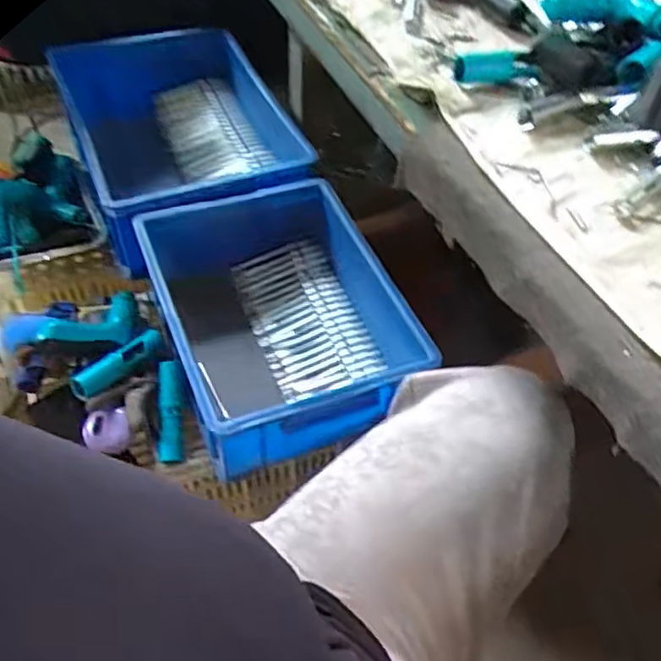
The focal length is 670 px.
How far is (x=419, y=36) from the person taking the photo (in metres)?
0.752

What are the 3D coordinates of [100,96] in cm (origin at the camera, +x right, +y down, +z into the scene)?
(-35.6, -36.1, 103.6)

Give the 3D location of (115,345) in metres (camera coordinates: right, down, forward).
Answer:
(-0.251, 0.017, 0.784)

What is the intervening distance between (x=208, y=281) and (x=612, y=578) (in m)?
0.737

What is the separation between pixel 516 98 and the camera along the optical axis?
68.1cm

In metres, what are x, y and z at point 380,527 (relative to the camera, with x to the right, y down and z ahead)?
(0.041, 0.159, 0.545)

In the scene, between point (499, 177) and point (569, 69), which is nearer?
point (499, 177)

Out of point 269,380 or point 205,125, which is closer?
point 269,380

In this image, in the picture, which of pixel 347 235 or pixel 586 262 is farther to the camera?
pixel 347 235

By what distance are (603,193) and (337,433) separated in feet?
1.175

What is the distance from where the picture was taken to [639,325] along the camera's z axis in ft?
1.670

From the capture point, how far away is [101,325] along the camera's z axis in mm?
793

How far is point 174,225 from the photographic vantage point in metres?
0.840

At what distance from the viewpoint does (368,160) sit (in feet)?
3.688

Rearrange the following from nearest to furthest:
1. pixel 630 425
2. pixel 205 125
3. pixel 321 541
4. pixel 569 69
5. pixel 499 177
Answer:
1. pixel 630 425
2. pixel 321 541
3. pixel 499 177
4. pixel 569 69
5. pixel 205 125

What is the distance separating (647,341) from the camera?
19.81 inches

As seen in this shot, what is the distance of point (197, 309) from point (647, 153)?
1.838ft

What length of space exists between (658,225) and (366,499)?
0.350m

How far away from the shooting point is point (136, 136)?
104.4 cm

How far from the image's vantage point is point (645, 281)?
1.797 ft

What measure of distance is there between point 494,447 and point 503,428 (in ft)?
0.070

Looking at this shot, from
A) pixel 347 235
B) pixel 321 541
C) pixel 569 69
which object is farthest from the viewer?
pixel 347 235

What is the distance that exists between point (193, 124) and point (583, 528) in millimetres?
873
